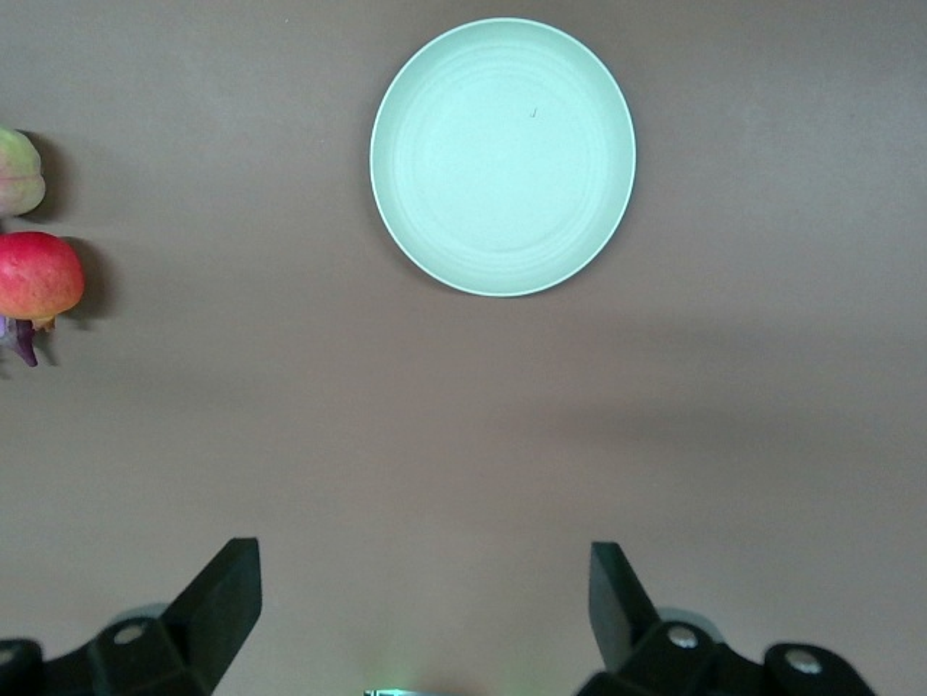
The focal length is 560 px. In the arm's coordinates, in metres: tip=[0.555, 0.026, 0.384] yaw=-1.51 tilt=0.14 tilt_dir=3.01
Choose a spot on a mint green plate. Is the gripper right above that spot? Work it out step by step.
Mint green plate: at (503, 141)
Where the gripper would land: (461, 313)
Gap right in the picture ≈ 0.038 m
Gap up in the picture ≈ 0.154 m
Picture right, in the arm's axes = (cos(yaw), sin(yaw)) = (cos(-1.51), sin(-1.51)) = (0.061, -0.998)
Picture up, in the arm's axes = (-sin(yaw), cos(yaw)) = (0.998, 0.061)
Move = gap right × picture right + gap up × picture up = 0.038 × (0.061, -0.998) + 0.154 × (0.998, 0.061) = (0.156, -0.029) m
Goal = tip + move = (0.555, 0.026) + (0.156, -0.029) = (0.711, -0.003) m
Distance to move = √(0.156² + (-0.029)²) = 0.159 m
Lined up (within 0.02 m)? 0.159 ≥ 0.02, so no
